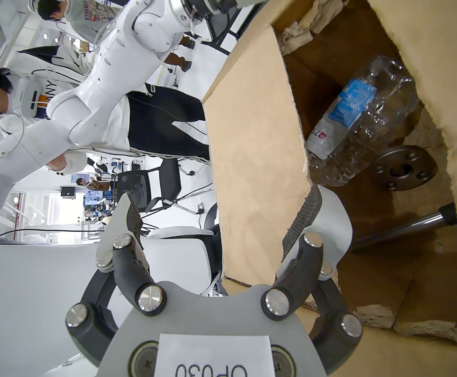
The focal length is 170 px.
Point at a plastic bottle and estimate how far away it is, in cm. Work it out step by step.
Pixel: (357, 126)
Opposite edges: (332, 103), (386, 146)
Size in pixels = √((386 - 332)² + (146 - 103)²) = 69 px
True size ≈ 7.4 cm
Depth = focal length × true size / size in pixels = 170 × 7.4 / 69 = 18.2 cm
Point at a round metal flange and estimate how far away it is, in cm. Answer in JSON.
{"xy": [402, 168], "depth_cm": 16.9}
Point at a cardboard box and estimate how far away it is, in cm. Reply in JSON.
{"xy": [264, 104], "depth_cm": 15.5}
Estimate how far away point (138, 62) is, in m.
0.34
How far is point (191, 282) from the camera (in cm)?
43.1
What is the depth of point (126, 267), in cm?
6.9
